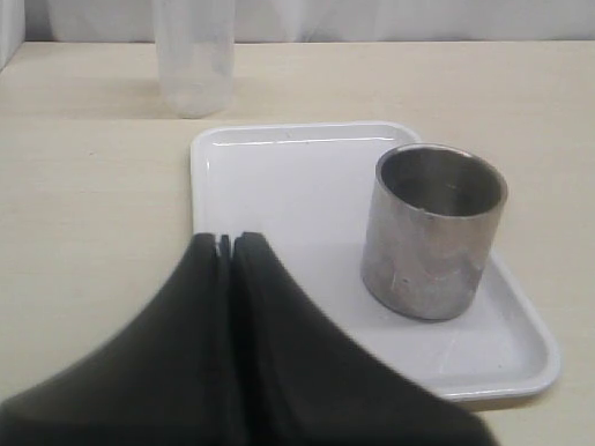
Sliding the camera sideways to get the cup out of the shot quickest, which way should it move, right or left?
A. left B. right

A

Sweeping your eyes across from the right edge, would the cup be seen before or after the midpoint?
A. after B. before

B

